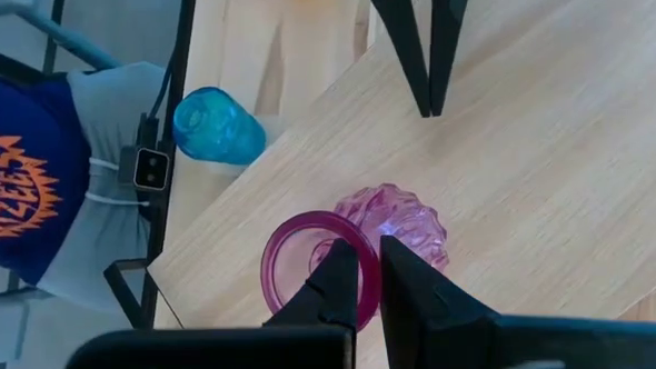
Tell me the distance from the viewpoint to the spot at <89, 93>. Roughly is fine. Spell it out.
seventy-eight centimetres

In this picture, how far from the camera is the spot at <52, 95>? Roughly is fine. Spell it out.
seventy-three centimetres

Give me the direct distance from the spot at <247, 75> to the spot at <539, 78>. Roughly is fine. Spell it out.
thirty-one centimetres

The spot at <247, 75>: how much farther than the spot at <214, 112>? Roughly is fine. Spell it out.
nine centimetres

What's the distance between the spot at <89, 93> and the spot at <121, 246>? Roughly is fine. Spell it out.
thirty-four centimetres

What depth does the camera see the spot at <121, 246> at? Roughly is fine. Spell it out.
seventy-three centimetres

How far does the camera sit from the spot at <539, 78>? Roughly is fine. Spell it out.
nineteen centimetres

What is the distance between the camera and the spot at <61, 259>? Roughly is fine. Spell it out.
seventy-three centimetres

